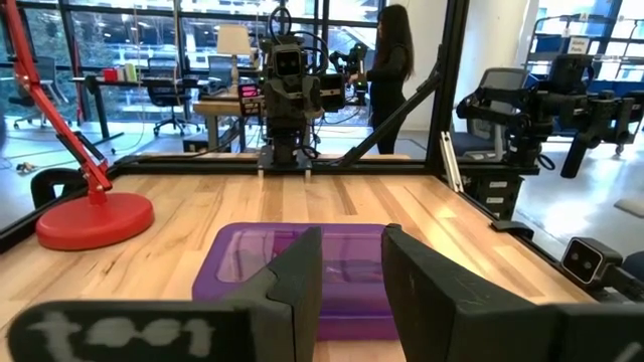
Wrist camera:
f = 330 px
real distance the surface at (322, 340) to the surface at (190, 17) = 178.4 in.
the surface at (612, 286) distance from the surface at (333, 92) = 18.7 in.
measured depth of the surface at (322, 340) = 12.1 in.
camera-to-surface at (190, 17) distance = 154.9 in.
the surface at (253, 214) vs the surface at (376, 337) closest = The surface at (376, 337).
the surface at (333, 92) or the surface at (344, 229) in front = The surface at (344, 229).
